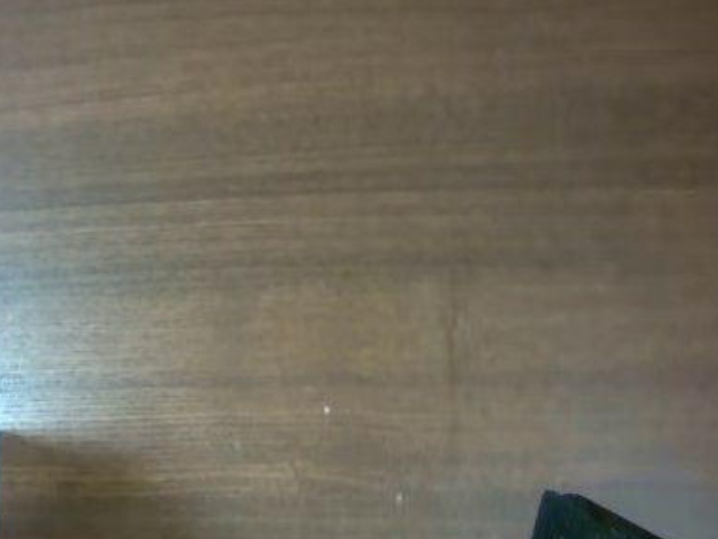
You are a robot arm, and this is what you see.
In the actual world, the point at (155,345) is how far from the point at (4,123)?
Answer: 6.5 in
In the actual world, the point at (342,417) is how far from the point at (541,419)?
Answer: 3.6 in
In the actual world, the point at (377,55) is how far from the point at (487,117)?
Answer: 2.7 in
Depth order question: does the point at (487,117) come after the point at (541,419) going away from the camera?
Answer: yes
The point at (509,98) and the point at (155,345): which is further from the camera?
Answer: the point at (509,98)
